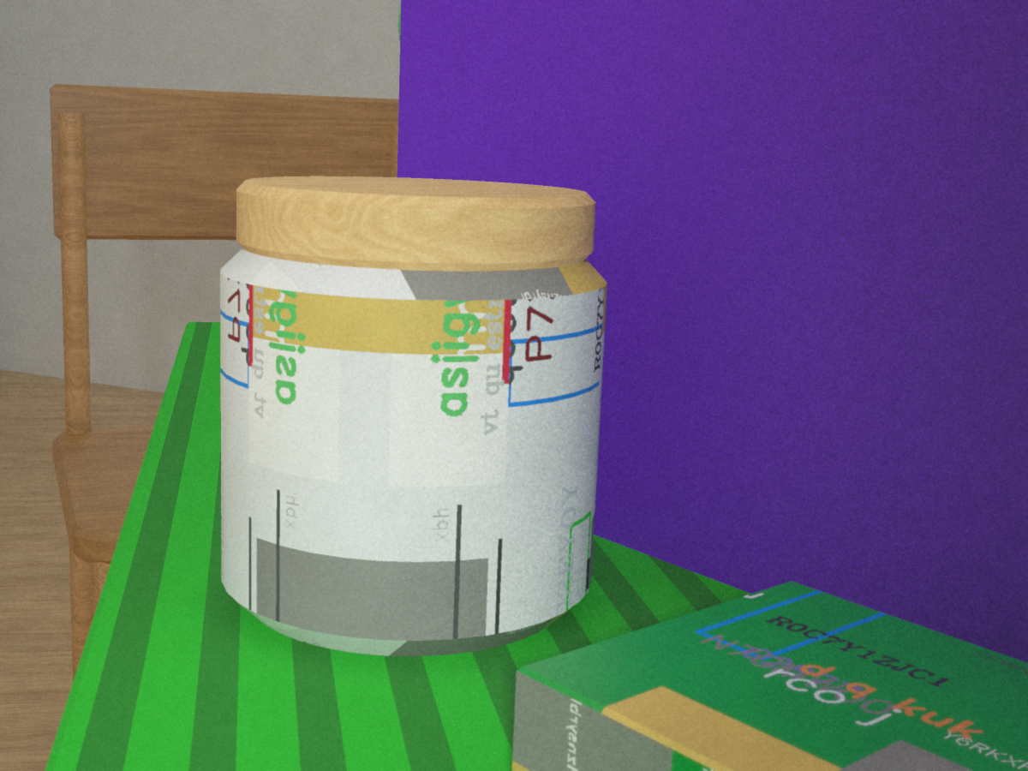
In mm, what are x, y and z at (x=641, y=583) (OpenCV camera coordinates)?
(32, 50, 333)

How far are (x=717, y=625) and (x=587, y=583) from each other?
7.7 cm

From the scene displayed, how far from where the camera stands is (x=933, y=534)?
0.945 feet

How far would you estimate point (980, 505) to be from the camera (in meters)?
0.279

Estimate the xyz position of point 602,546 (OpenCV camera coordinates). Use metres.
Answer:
(0.024, 0.044, 0.361)

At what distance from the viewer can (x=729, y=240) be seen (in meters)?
0.324

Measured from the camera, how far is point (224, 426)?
294 mm

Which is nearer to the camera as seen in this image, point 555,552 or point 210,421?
point 555,552

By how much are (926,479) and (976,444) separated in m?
0.015

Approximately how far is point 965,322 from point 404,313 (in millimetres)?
117

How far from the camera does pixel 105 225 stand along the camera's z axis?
58.77 inches

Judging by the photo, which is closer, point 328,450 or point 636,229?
point 328,450

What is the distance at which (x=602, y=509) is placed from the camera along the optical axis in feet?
1.206

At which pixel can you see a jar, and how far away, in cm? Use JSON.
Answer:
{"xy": [409, 409], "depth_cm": 26.6}

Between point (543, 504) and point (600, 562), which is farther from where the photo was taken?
point (600, 562)

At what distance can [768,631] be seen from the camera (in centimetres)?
23.0

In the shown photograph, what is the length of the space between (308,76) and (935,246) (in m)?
3.424

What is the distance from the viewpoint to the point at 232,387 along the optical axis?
286 millimetres
